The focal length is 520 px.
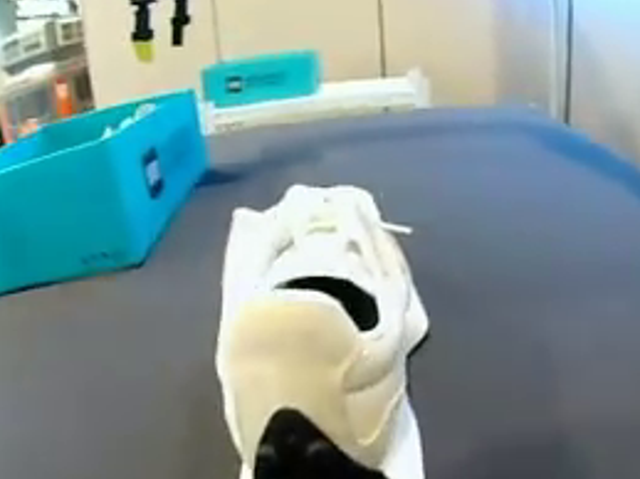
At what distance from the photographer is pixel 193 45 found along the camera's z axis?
2451mm

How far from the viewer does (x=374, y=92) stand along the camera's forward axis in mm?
1791

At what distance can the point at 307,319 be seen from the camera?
0.592ft

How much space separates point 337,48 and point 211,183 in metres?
1.740

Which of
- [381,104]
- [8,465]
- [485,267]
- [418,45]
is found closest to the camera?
[8,465]

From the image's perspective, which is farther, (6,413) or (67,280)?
(67,280)

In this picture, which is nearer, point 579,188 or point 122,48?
point 579,188

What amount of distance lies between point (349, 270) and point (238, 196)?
0.489 m

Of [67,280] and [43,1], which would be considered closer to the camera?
[67,280]

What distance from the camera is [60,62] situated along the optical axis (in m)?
3.829

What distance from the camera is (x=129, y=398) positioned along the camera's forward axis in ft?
1.099

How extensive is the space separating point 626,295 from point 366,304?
0.856 feet

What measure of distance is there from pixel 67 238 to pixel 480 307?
423mm

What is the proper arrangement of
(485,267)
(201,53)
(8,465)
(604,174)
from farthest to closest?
(201,53) > (604,174) > (485,267) > (8,465)

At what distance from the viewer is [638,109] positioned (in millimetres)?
2076

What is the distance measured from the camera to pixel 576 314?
0.347 meters

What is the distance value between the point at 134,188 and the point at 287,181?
244mm

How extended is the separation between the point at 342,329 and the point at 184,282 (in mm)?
327

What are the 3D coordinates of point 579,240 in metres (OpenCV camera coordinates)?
(0.245, -0.005, 0.457)

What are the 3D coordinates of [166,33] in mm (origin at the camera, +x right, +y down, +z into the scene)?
(-809, -1060, 2452)

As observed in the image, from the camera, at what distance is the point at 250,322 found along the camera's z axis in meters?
0.182

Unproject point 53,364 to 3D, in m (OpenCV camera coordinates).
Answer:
(-0.228, 0.091, 0.390)

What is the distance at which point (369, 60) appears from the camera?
228.9cm
